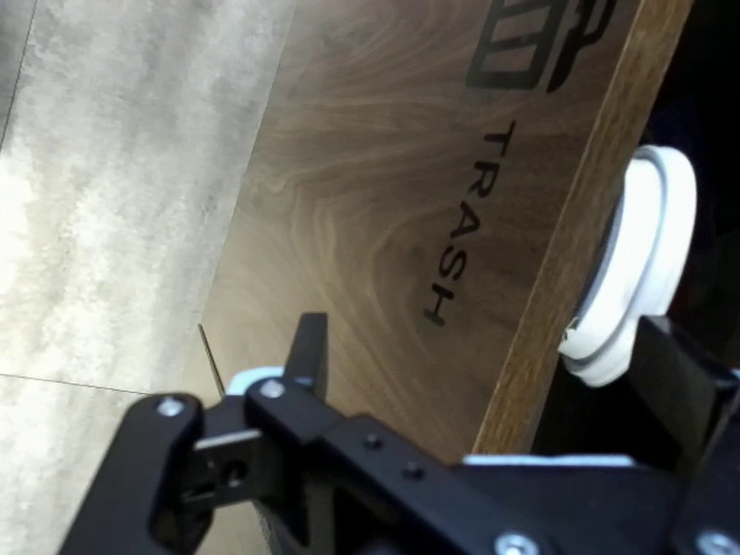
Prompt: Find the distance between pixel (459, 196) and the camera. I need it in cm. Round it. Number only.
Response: 23

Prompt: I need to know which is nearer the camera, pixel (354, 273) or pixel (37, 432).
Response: pixel (354, 273)

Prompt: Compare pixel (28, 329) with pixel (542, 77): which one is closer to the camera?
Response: pixel (542, 77)

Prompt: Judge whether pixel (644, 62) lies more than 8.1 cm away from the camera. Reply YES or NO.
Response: YES

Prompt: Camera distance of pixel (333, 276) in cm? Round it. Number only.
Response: 33

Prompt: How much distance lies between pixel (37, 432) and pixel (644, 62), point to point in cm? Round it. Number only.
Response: 79

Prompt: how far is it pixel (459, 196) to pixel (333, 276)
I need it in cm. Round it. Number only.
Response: 12

